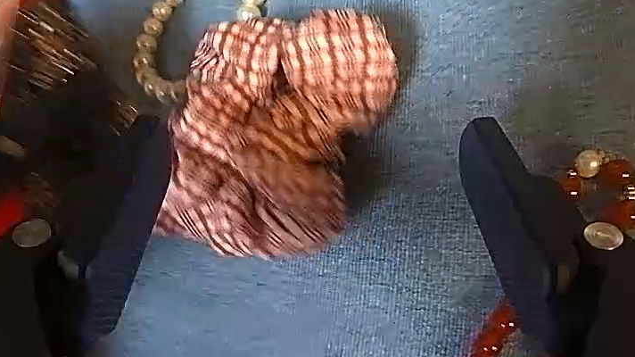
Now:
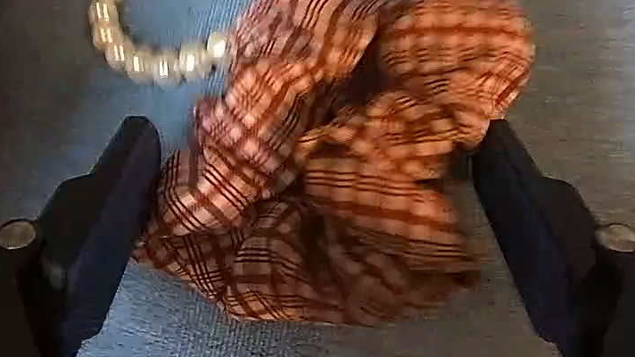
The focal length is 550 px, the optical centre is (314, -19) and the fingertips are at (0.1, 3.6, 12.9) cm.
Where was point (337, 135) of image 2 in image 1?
[252, 135]
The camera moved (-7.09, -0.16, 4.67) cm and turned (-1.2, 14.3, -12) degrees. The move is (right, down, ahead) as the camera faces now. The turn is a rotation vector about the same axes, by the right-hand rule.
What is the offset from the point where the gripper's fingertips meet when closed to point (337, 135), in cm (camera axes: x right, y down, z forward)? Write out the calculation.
Same point in image 1: (252, 135)
Lens distortion: small
With the camera's turn undone = (252, 135) rotated by (1.2, -14.3, 12) degrees = (75, 101)
Shift in x = 75 - 337 = -262 px
Pixels from centre = 75 - 314 = -239 px
Depth = (focal length * move right - pixels from centre * move ahead) / shift = (550 * (-7.09) - (-239) * 4.67) / (-262) = (-3899.5 - (-1116.13)) / (-262) = -2783.37 / (-262) = 10.6 cm
Right of the camera = (x - centre x) * depth / focal length = (337 - 314) * 10.6 / 550 = 0.4 cm
Down from the camera = (y - centre y) * depth / focal length = (135 - (-19)) * 10.6 / 550 = 3.0 cm
From the fingertips = (right, down, depth) - fingertips = (0.4, 3.0, 10.6) - (0.1, 3.6, 12.9) = (0.3, -0.6, -2.3) cm
If I closed now, would that point be between the fingertips? maybe
